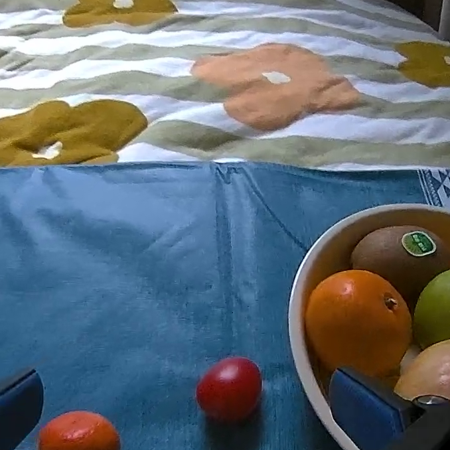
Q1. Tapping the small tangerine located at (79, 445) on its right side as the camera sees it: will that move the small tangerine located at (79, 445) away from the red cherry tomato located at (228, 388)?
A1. yes

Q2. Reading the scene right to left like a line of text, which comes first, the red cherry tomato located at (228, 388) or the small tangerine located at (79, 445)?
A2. the red cherry tomato

